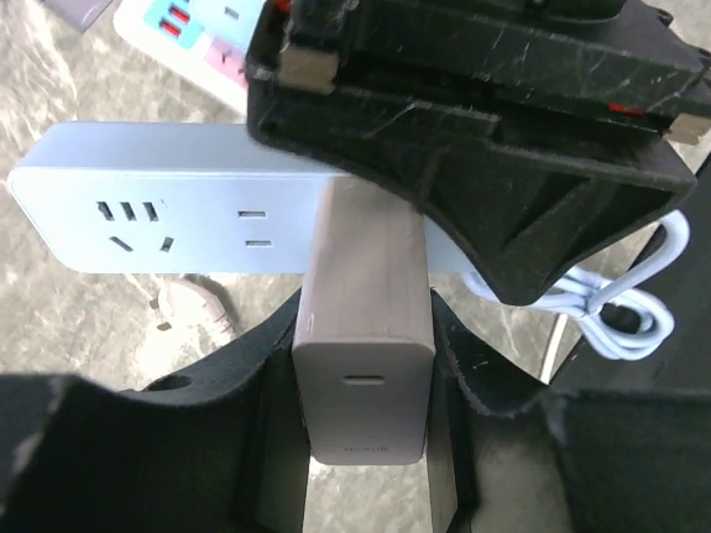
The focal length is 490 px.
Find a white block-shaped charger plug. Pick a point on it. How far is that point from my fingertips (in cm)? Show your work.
Where the fingertips would meet: at (374, 297), depth: about 14.9 cm
White block-shaped charger plug: at (367, 312), depth: about 10.4 cm
Ahead = object depth - fingertip depth = 10.4 - 14.9 = -4.5 cm
Right of the fingertips: about 0.0 cm
Down from the fingertips: about -0.2 cm
Straight-line distance = sqrt(ahead^2 + right^2 + down^2) = sqrt((-4.5)^2 + 0.0^2 + (-0.2)^2) = 4.5 cm
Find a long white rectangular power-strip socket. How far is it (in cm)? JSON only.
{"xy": [162, 218], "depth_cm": 13.7}
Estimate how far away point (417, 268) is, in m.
0.116
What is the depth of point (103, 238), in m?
0.141
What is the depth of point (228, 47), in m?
0.287
